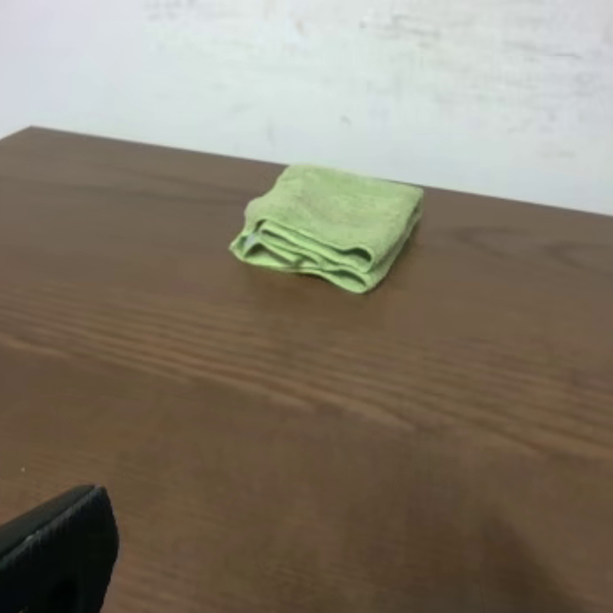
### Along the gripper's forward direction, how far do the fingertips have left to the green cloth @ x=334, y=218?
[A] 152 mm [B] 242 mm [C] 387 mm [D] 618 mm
[C] 387 mm

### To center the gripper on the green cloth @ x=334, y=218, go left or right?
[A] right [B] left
[B] left

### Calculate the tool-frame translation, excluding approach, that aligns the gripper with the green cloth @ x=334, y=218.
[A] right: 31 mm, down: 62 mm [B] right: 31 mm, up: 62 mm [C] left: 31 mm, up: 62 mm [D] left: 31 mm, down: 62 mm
[D] left: 31 mm, down: 62 mm

